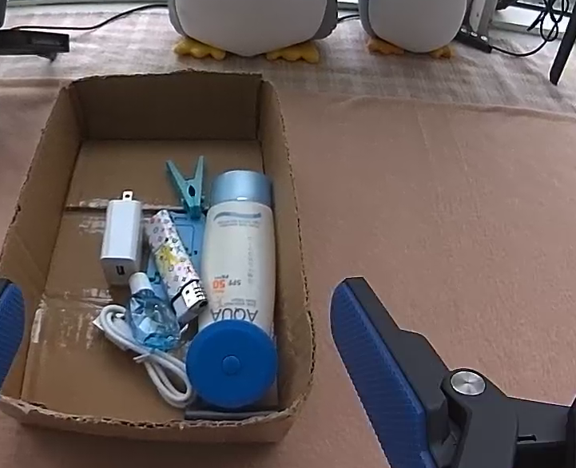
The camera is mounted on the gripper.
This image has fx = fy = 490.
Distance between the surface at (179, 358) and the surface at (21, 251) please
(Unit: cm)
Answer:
11.6 centimeters
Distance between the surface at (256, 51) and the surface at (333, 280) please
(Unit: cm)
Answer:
26.6 centimeters
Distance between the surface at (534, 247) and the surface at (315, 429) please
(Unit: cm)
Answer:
22.8 centimeters
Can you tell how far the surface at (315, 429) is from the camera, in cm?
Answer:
27.6 centimeters
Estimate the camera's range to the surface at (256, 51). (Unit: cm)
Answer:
47.8 centimeters
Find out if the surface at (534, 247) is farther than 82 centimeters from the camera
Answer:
no
